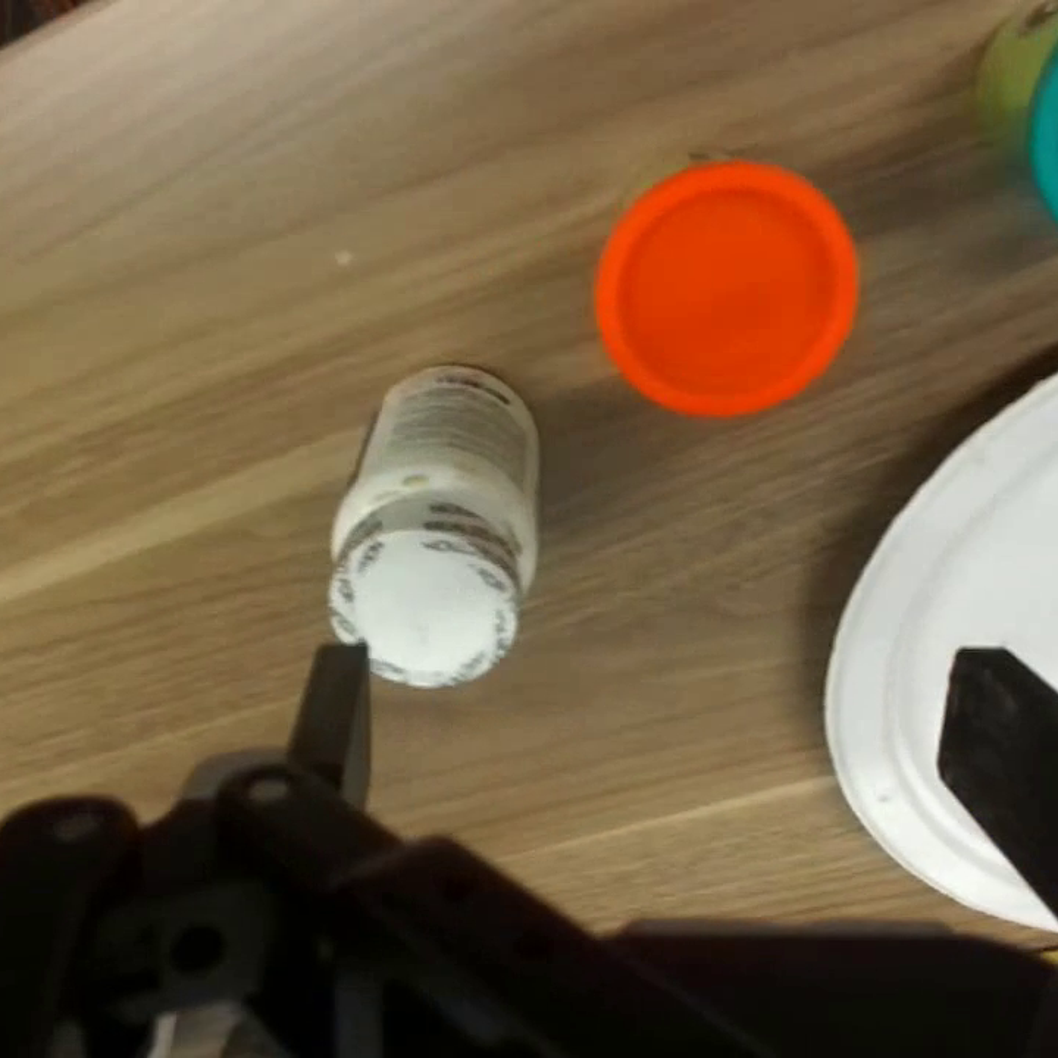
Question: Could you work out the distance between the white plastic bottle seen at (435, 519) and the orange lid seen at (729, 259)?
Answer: 7.7 centimeters

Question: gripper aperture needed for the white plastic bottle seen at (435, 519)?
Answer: 4.4 centimeters

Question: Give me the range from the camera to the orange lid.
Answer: 21.1 centimeters

